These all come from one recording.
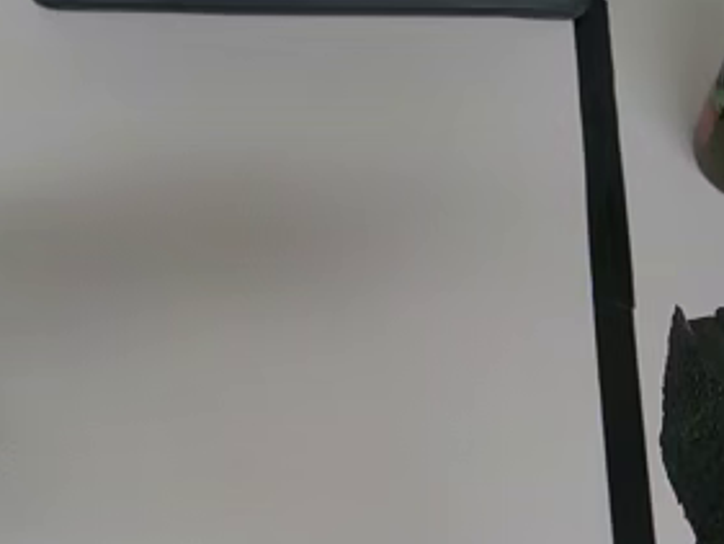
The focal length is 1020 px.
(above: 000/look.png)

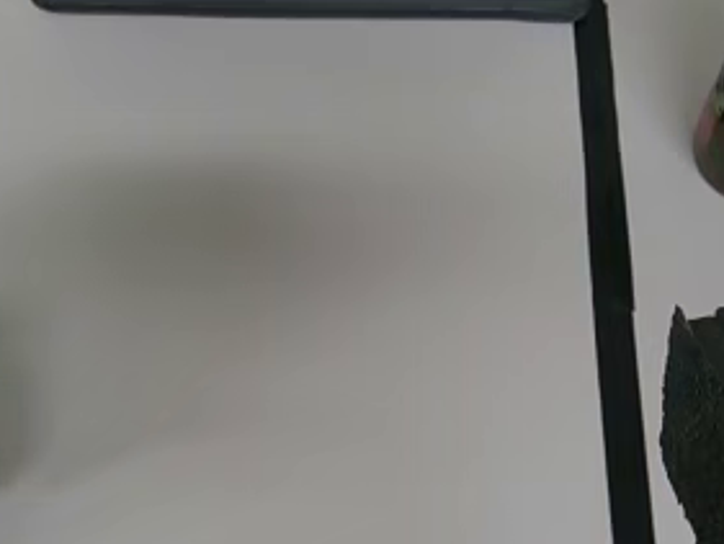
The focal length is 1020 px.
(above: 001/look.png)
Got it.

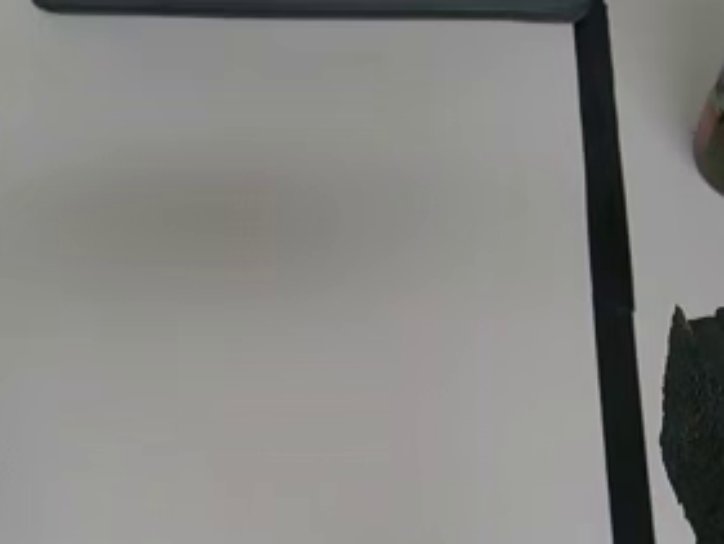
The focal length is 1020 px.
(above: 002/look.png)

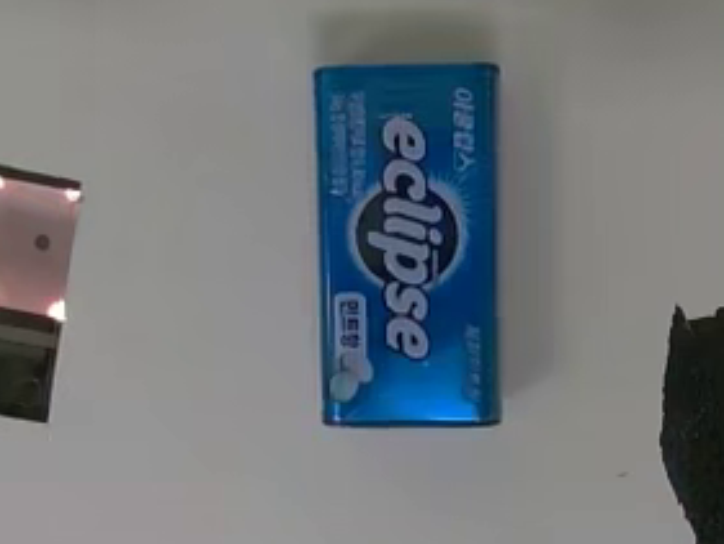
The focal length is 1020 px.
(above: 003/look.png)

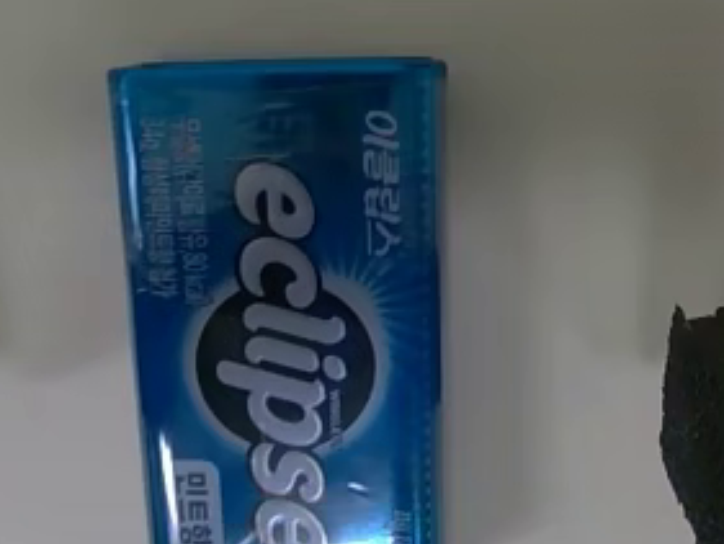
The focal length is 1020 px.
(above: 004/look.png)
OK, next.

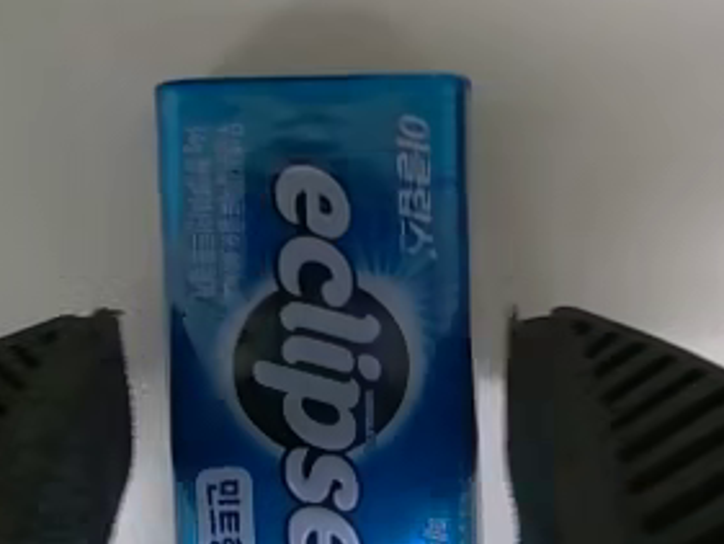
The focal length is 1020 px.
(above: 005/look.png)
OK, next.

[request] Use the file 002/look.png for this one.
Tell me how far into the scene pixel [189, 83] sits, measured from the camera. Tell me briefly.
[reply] The z-distance from the camera to pixel [189, 83] is 52.6 centimeters.
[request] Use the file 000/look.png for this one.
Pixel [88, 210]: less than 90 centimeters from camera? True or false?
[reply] True.
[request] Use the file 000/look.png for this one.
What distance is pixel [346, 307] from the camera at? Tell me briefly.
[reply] The camera sees pixel [346, 307] at a depth of 47.1 centimeters.
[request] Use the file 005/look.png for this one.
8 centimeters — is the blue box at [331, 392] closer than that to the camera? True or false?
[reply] False.
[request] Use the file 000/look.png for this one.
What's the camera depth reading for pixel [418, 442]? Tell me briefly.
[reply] Pixel [418, 442] is at a depth of 44.4 centimeters.
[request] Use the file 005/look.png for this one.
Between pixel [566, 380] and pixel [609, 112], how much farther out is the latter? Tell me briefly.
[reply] How much farther pixel [609, 112] is than pixel [566, 380] from the camera: 4.3 centimeters.
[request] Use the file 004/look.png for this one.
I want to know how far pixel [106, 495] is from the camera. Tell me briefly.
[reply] In camera coordinates, pixel [106, 495] has a depth of 15.2 centimeters.
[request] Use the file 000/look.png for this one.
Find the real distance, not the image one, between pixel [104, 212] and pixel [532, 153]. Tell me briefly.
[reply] Straight-line distance, pixel [104, 212] to pixel [532, 153]: 21.2 centimeters.
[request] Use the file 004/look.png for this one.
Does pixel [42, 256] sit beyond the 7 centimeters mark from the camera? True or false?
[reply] True.
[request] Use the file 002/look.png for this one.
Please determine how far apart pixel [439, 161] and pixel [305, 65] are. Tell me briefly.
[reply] Pixel [305, 65] lies at a distance from pixel [439, 161] of about 8.9 centimeters.
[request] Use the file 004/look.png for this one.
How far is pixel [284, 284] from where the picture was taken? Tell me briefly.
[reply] Pixel [284, 284] sits 11.8 centimeters from the camera.
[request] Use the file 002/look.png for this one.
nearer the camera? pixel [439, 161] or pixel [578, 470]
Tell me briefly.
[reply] Of pixel [439, 161] and pixel [578, 470], the camera is closer to pixel [578, 470].
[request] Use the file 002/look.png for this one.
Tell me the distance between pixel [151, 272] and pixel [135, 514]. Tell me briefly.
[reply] From pixel [151, 272] to pixel [135, 514] it is 11.4 centimeters.
